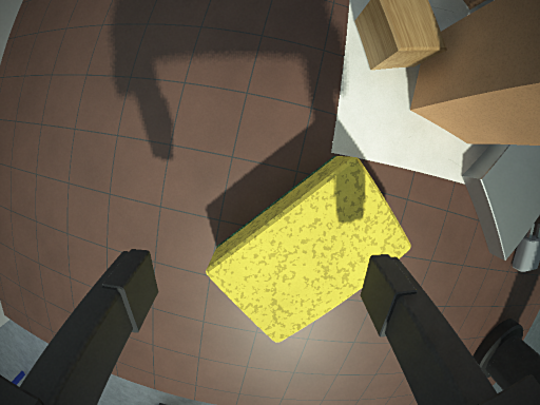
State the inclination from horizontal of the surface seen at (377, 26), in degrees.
90°
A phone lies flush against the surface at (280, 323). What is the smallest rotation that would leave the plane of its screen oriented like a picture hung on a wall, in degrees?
90°
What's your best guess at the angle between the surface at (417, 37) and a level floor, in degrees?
0°
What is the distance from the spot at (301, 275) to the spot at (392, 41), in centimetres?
14.5 cm
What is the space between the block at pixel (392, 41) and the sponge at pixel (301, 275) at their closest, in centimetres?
6.8 cm
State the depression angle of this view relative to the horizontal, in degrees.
79°
